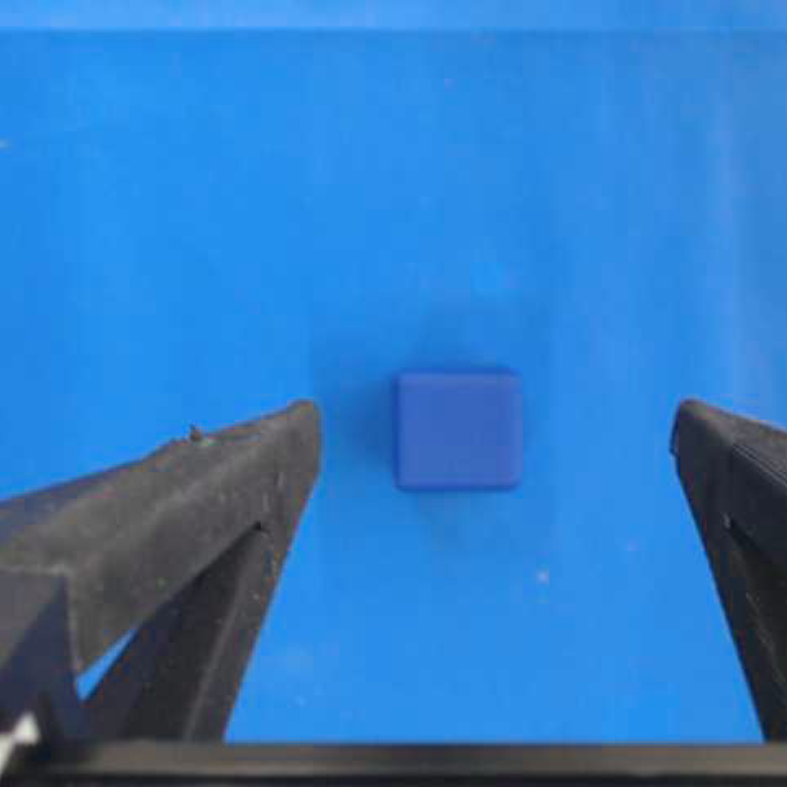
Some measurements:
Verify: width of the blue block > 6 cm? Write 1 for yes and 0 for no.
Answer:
0
